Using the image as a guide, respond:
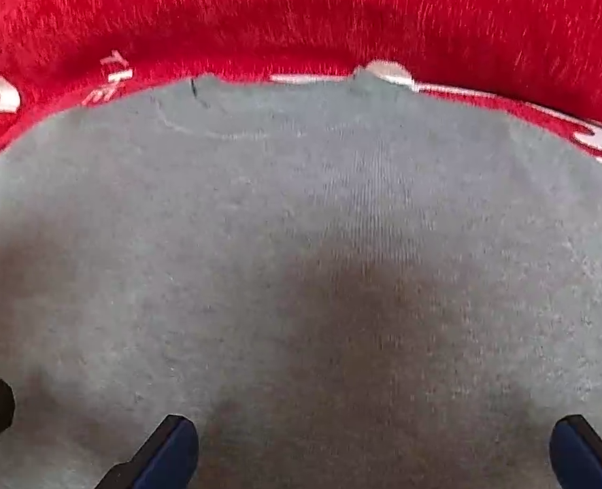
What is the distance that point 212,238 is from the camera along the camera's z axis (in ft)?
0.627

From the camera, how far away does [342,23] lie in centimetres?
27.2

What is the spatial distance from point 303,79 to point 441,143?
0.449 ft

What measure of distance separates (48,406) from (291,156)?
0.174 m

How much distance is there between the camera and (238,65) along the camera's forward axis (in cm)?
33.1

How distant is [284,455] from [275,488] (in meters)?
0.012

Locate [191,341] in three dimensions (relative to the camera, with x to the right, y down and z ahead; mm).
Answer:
(-43, 36, 156)

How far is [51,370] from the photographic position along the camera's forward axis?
150mm

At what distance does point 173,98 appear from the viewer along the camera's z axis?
0.948 ft

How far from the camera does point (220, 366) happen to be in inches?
5.83

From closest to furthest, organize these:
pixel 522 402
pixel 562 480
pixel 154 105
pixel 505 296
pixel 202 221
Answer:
pixel 562 480, pixel 522 402, pixel 505 296, pixel 202 221, pixel 154 105

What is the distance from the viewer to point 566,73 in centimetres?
24.4

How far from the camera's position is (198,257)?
7.24 inches

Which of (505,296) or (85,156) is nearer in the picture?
(505,296)

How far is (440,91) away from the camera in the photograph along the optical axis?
0.982 feet

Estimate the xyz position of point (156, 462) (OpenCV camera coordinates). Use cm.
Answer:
(-3.6, 4.9, 8.4)

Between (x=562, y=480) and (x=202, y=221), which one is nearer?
(x=562, y=480)

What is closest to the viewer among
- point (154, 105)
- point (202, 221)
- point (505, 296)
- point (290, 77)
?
point (505, 296)

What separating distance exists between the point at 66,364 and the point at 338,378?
0.115m

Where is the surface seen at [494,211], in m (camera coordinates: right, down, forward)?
(0.096, -0.019, 0.195)

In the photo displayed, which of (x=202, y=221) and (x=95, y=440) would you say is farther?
(x=202, y=221)

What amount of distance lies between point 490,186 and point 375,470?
159mm

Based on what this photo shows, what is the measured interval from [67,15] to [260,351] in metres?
0.346
